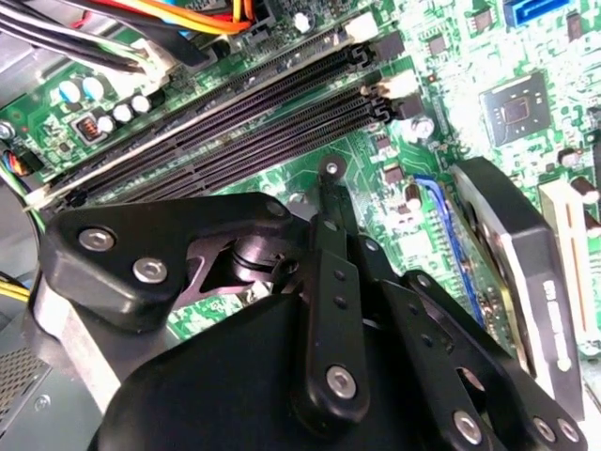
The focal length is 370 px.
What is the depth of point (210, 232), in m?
0.095
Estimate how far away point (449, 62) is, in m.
0.130
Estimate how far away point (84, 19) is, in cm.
13.0
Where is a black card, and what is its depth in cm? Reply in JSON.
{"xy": [513, 254], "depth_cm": 9.1}
